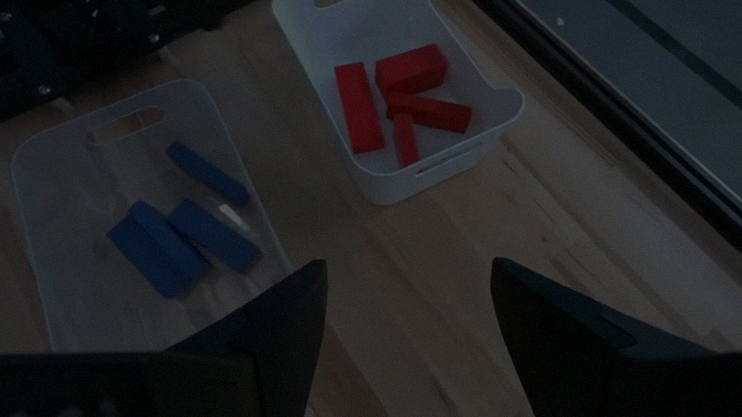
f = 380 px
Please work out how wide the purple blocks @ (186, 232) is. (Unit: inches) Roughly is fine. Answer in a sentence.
From the image, the width of the purple blocks @ (186, 232) is estimated at 1 inch.
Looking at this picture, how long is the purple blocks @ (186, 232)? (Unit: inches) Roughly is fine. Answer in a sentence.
Along its longest axis, the purple blocks @ (186, 232) measures 3 inches.
